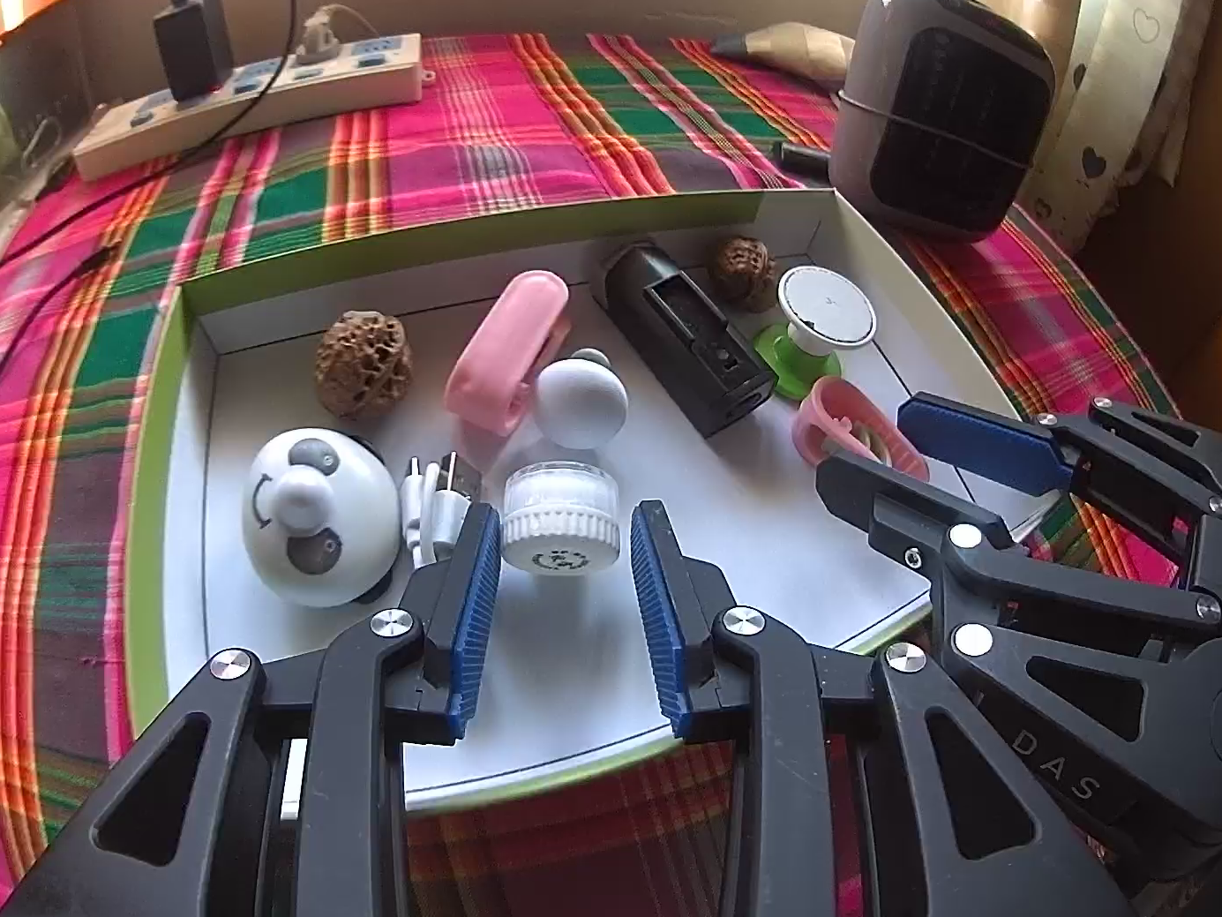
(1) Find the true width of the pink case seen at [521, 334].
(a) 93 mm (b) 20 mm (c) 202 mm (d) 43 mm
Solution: b
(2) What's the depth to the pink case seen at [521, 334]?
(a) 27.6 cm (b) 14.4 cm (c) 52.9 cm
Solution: b
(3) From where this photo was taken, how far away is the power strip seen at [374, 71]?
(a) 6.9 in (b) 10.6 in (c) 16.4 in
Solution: b
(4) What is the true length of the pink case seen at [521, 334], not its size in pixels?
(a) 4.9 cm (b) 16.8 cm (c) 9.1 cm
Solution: a
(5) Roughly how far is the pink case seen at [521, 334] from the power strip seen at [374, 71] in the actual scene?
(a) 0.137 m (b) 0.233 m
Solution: b
